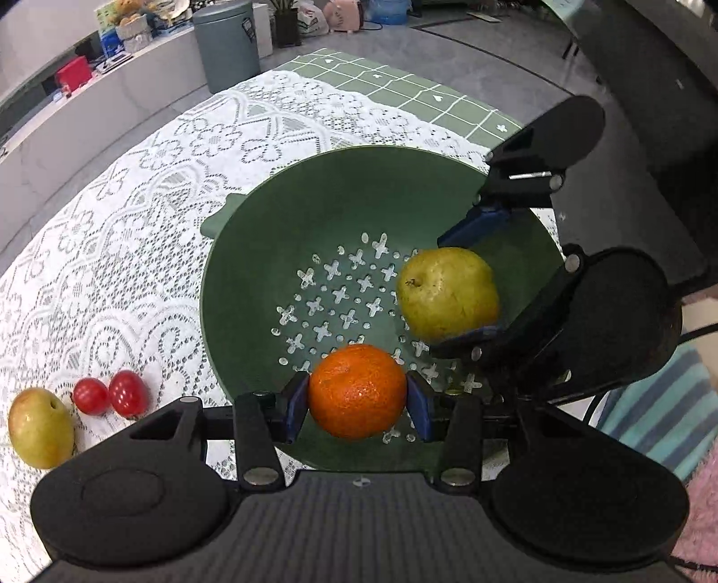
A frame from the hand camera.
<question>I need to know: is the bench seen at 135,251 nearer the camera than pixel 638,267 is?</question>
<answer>no</answer>
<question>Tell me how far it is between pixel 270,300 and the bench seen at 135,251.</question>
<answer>about 16.6 centimeters</answer>
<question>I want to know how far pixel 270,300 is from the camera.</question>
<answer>about 21.6 centimeters</answer>
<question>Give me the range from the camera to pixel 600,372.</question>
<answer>about 8.7 centimeters</answer>
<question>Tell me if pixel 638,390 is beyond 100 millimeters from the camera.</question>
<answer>yes</answer>
